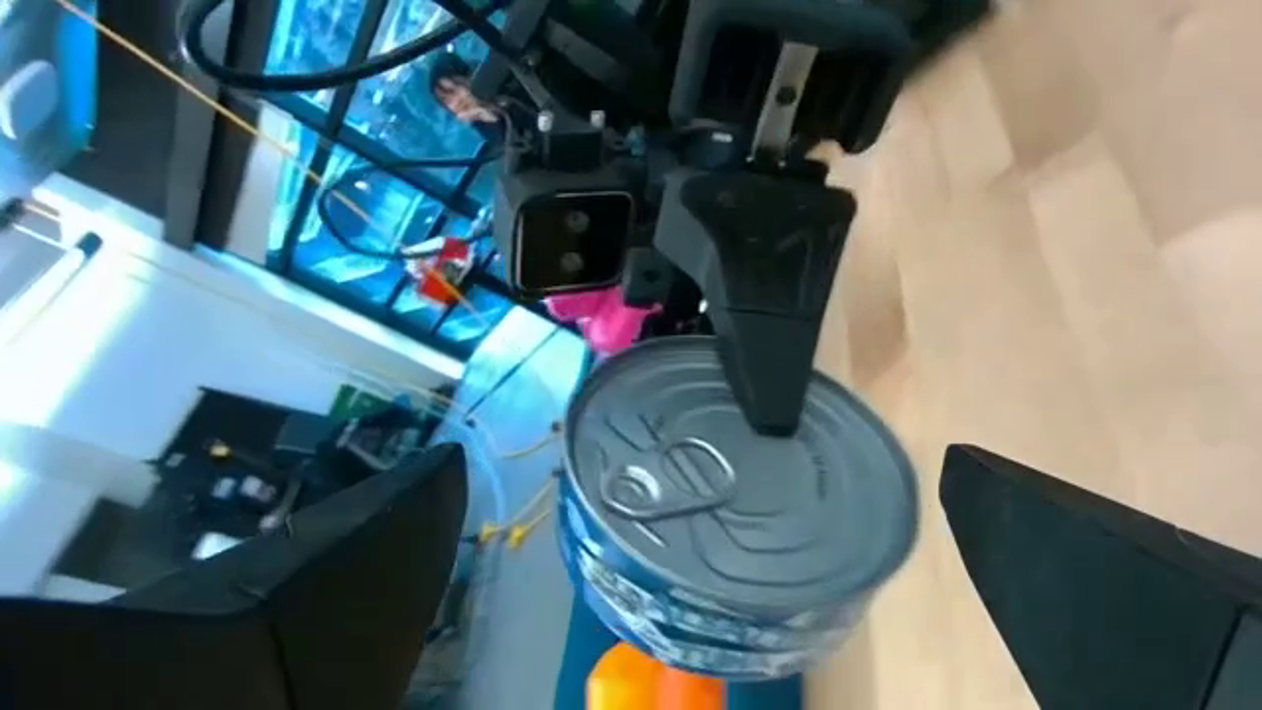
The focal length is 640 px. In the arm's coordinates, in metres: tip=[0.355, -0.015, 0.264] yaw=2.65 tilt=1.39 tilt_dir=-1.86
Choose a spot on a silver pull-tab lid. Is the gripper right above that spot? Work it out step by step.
Silver pull-tab lid: pixel (712, 484)
Going straight down, the gripper lands at: (851, 577)
Offset right in the picture ≈ -0.014 m
Offset up in the picture ≈ 0.021 m
Picture right, in the arm's axes = (cos(yaw), sin(yaw)) = (cos(2.65), sin(2.65)) = (-0.882, 0.472)
Picture up, in the arm's axes = (-sin(yaw), cos(yaw)) = (-0.472, -0.882)
Move = offset right × picture right + offset up × picture up = -0.014 × (-0.882, 0.472) + 0.021 × (-0.472, -0.882) = (0.002, -0.025) m
New position = tip + move = (0.355, -0.015) + (0.002, -0.025) = (0.357, -0.040) m
Distance to move = √(0.002² + (-0.025)²) = 0.025 m
Lined up (within 0.02 m)? 0.025 ≥ 0.02, so no
